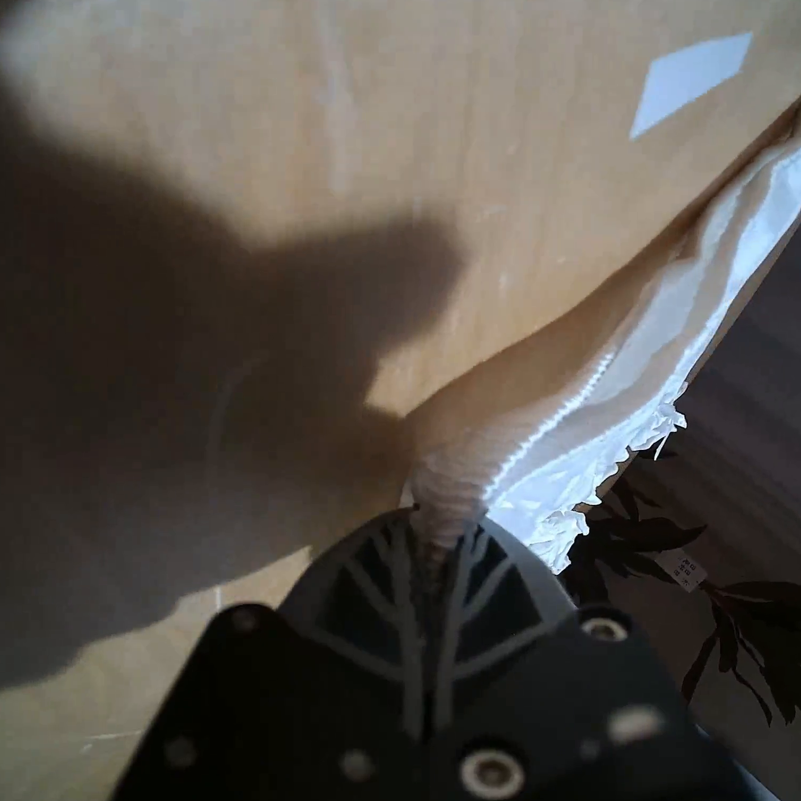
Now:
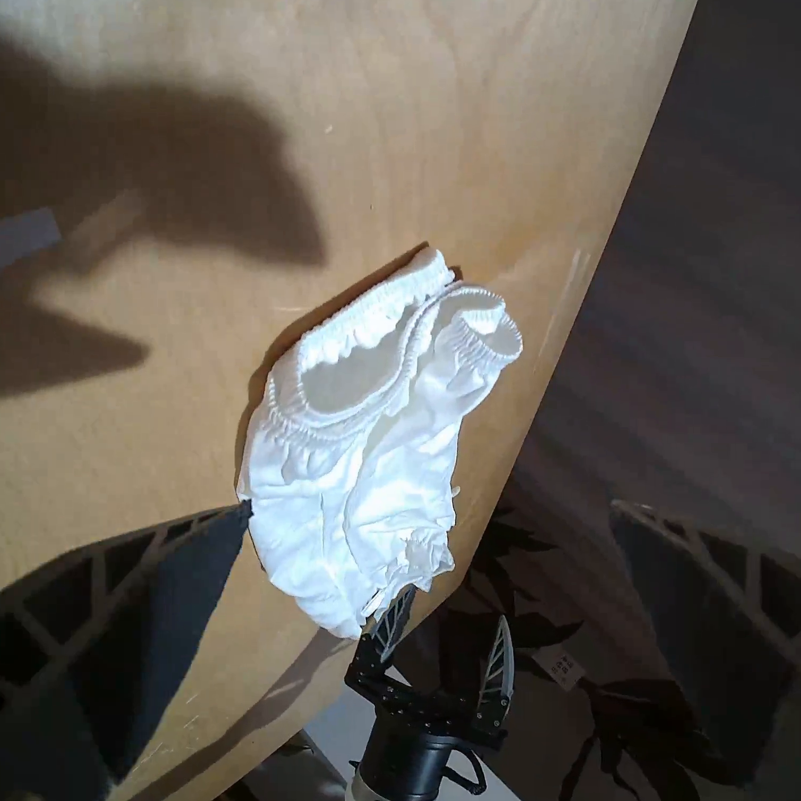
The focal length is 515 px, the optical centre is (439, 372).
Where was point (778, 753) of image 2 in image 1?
on the gripper
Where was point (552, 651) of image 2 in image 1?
[674, 554]
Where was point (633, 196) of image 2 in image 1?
hidden
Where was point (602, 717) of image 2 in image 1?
[724, 618]
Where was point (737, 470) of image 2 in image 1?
out of view
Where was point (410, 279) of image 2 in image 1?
out of view
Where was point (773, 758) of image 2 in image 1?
on the gripper
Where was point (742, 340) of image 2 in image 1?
out of view
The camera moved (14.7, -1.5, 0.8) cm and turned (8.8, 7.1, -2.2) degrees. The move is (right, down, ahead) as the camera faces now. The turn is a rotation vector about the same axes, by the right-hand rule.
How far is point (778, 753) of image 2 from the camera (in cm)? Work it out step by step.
Same point in image 1: it moves with the camera, so can't triangulate
Depth ~ 5.7 cm
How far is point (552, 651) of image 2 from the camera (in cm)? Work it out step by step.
Same point in image 1: (674, 554)
Lens distortion: too large to triangulate
Depth ~ 129.1 cm
